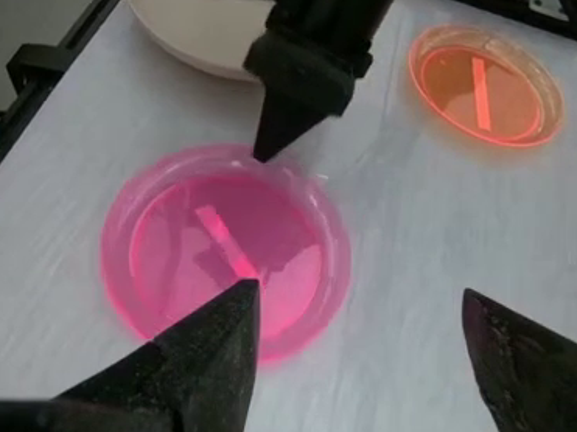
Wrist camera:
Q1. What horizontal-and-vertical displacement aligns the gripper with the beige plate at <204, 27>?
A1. Left by 98 millimetres and up by 52 millimetres

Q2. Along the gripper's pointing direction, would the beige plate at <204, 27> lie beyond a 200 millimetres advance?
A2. Yes

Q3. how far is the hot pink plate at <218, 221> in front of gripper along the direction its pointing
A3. 214 millimetres

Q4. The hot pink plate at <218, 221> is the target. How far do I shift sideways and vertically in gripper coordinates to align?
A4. Left by 68 millimetres and down by 68 millimetres

